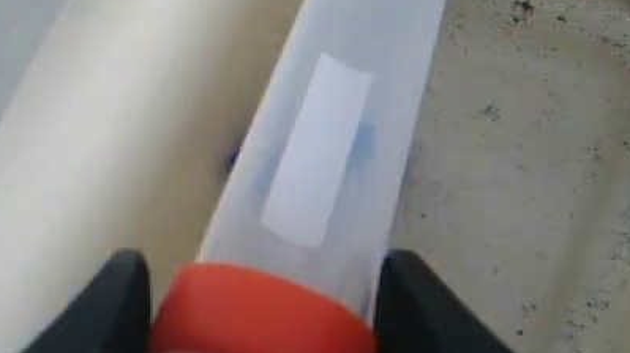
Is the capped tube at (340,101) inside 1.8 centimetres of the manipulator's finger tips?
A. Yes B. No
B
